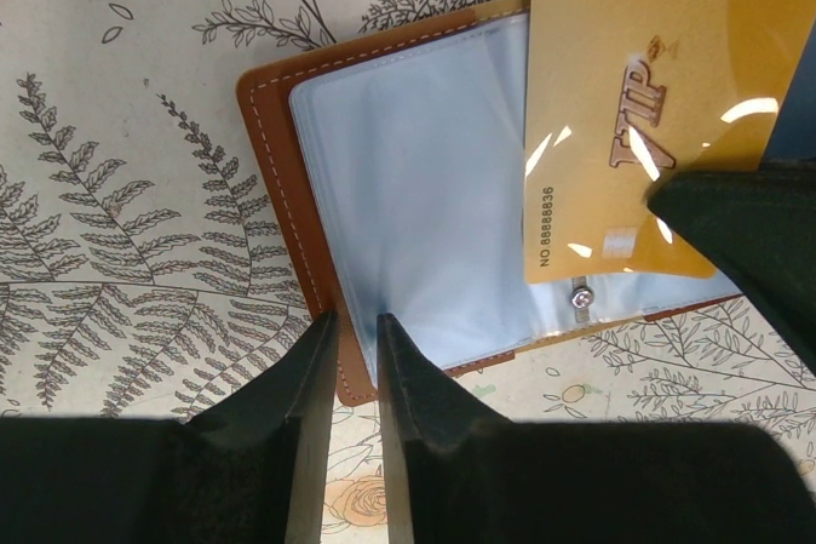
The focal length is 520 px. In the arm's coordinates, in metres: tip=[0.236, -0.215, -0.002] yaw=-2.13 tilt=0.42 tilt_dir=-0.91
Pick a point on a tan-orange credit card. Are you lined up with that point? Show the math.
Tan-orange credit card: pixel (666, 40)
Where the gripper would land: (357, 323)
Gap right in the image: about 0.066 m
Gap up in the image: about 0.077 m
Image right, in the arm's axes = (cos(yaw), sin(yaw)) = (cos(-2.13), sin(-2.13)) = (-0.531, -0.848)
Image up, in the arm's axes = (-sin(yaw), cos(yaw)) = (0.848, -0.531)
Move = gap right * image right + gap up * image up = 0.066 * (-0.531, -0.848) + 0.077 * (0.848, -0.531) = (0.030, -0.097) m
Goal = tip + move = (0.236, -0.215) + (0.030, -0.097) = (0.266, -0.312) m
Length of the move = sqrt(0.030^2 + (-0.097)^2) = 0.102 m
Lined up (within 0.02 m)? 0.102 >= 0.02, so no
